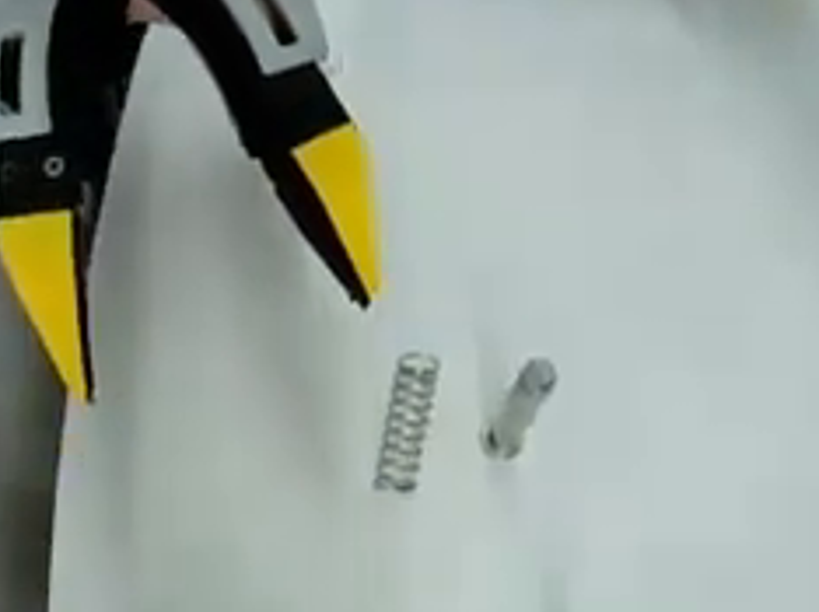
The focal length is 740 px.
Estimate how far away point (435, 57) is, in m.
0.369
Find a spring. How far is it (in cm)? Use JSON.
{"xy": [418, 372], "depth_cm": 28.5}
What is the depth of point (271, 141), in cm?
19.1
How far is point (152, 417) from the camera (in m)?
0.278
